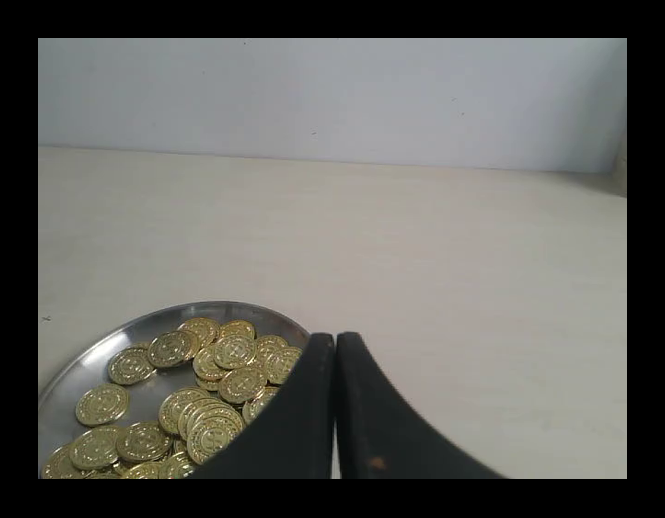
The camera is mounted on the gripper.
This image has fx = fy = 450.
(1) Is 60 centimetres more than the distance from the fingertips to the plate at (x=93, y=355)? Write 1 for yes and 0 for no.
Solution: 1
